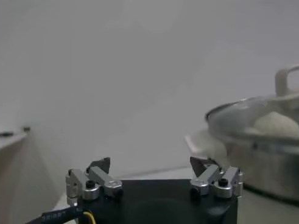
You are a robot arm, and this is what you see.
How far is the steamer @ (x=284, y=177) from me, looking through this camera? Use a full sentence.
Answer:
The range from the camera to the steamer @ (x=284, y=177) is 8.2 in.
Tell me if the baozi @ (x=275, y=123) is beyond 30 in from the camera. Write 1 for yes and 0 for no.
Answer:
0
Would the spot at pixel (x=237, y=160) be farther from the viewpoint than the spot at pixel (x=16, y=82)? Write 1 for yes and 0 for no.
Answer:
0
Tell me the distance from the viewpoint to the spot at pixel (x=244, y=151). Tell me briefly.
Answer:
The depth of the spot at pixel (x=244, y=151) is 9.4 in.
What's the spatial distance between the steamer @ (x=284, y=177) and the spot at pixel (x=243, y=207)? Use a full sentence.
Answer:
The distance from the steamer @ (x=284, y=177) to the spot at pixel (x=243, y=207) is 3.1 in.
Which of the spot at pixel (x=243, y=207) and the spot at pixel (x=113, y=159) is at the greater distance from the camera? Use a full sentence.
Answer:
Of the spot at pixel (x=243, y=207) and the spot at pixel (x=113, y=159), the one sitting further away is the spot at pixel (x=113, y=159).
